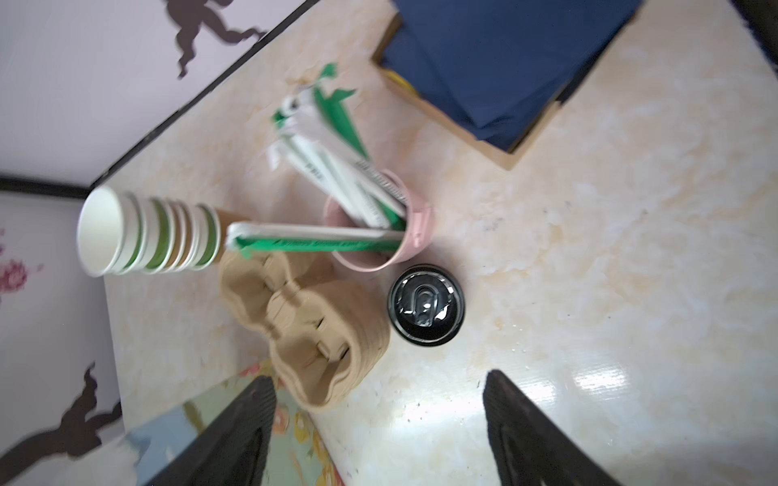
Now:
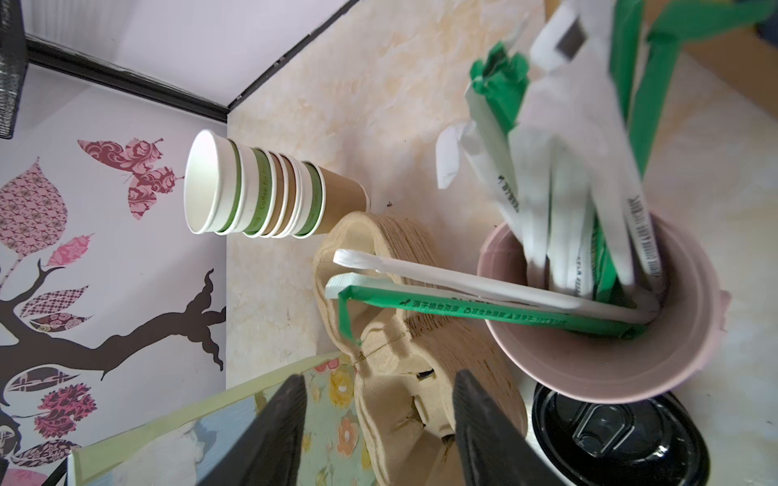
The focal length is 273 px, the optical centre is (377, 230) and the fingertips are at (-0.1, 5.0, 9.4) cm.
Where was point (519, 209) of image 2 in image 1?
[324, 180]
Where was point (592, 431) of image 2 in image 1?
[422, 312]
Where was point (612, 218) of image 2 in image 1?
[358, 174]
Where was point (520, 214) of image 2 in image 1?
[325, 182]
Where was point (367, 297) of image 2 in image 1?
[252, 242]
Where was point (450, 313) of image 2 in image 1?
[306, 247]
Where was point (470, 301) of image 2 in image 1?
[318, 240]
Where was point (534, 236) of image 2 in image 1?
[341, 196]
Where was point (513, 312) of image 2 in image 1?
[344, 242]
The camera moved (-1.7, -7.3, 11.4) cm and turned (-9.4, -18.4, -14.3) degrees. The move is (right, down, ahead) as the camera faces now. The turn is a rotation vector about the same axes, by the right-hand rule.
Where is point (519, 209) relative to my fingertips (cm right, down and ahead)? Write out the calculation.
Match in image 1: (324, 180)
Lens distortion: small
Corrected for the turn = (324, 180) rotated by (9.4, 18.4, 14.3) degrees = (432, 131)
Shift in x = 432 - 519 = -87 px
Pixels from centre = 432 - 377 = 55 px
Depth = (focal length * move right - pixels from centre * move ahead) / shift = (273 * (-1.7) - 55 * 11.4) / (-87) = (-464.1 - 627) / (-87) = -1091.1 / (-87) = 12.5 cm
Right of the camera = (x - centre x) * depth / focal length = (519 - 377) * 12.5 / 273 = 6.5 cm
Down from the camera = (y - centre y) * depth / focal length = (209 - 230) * 12.5 / 273 = -1.0 cm
From the fingertips = (right, down, depth) - fingertips = (6.5, -1.0, 12.5) - (-0.1, 5.0, 9.4) = (6.6, -6.0, 3.1) cm
Between the fingers? no
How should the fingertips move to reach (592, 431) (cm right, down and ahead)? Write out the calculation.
Match in image 1: (422, 312)
Lens distortion: small
Corrected for the turn = (422, 312) rotated by (9.4, 18.4, 14.3) degrees = (497, 291)
Shift in y = 291 - 431 = -140 px
Pixels from centre = 291 - 230 = 61 px
Depth = (focal length * move down - pixels from centre * move ahead) / shift = (273 * (-7.3) - 61 * 11.4) / (-140) = (-1992.9 - 695.4) / (-140) = -2688.3 / (-140) = 19.2 cm
Right of the camera: about 15.2 cm
Down from the camera: about 13.3 cm
From the fingertips = (right, down, depth) - fingertips = (15.2, 13.3, 19.2) - (-0.1, 5.0, 9.4) = (15.3, 8.3, 9.8) cm
Between the fingers? no
